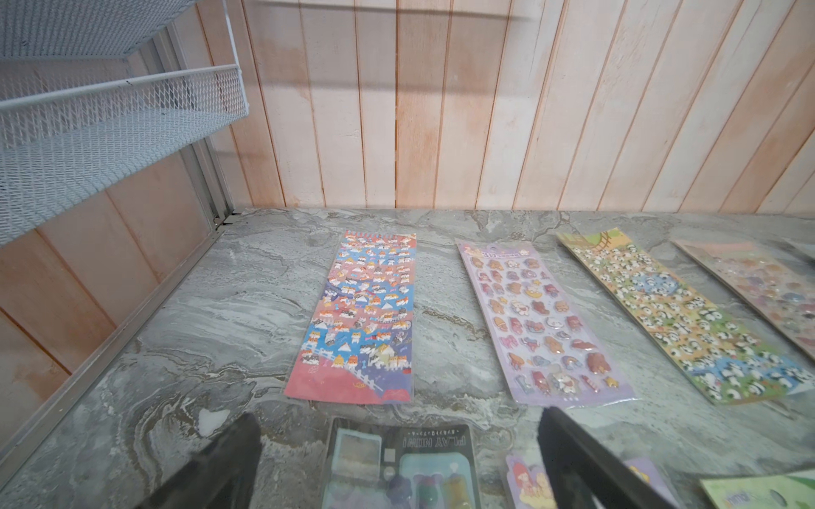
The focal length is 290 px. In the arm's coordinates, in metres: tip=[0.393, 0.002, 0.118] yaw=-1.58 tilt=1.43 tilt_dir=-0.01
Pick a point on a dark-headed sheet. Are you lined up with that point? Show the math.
Dark-headed sheet: pixel (399, 467)
Going straight down, the gripper lands: below the image
Gap right in the image ≈ 0.000 m
Gap up in the image ≈ 0.027 m
Image right, in the arm's axes = (cos(yaw), sin(yaw)) = (cos(-1.58), sin(-1.58)) = (-0.009, -1.000)
Image up, in the arm's axes = (-sin(yaw), cos(yaw)) = (1.000, -0.009)
Move = gap right * image right + gap up * image up = 0.000 * (-0.009, -1.000) + 0.027 * (1.000, -0.009) = (0.027, 0.000) m
New position = tip + move = (0.393, 0.002) + (0.027, 0.000) = (0.420, 0.002) m
Distance to move = sqrt(0.027^2 + 0.000^2) = 0.027 m
Lined up (within 0.02 m)? 0.027 >= 0.02, so no
